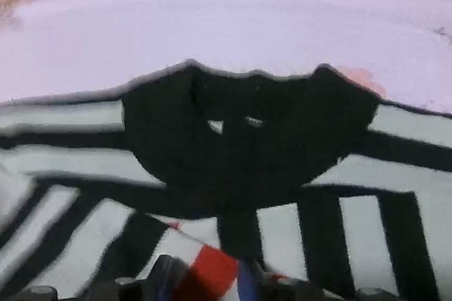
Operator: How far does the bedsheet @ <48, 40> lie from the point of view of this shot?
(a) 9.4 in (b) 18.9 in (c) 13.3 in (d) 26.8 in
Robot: c
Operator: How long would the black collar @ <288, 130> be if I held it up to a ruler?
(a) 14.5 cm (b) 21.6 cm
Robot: a
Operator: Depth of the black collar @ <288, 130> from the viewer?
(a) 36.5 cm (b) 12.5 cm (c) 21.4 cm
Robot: c
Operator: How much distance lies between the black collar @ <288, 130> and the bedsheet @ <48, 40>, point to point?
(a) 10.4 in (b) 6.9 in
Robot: a
